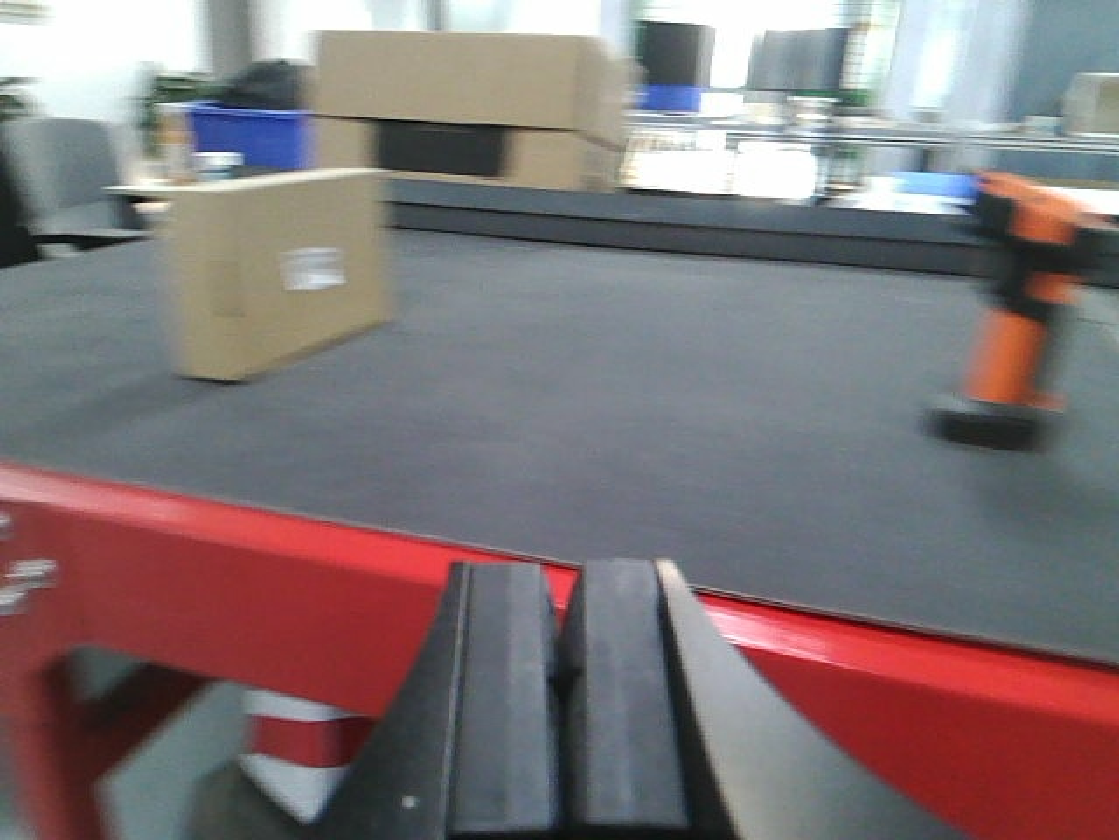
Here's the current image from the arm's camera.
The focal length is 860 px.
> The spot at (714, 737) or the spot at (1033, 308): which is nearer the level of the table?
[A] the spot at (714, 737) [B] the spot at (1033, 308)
B
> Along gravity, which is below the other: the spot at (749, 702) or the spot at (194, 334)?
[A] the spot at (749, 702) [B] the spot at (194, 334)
B
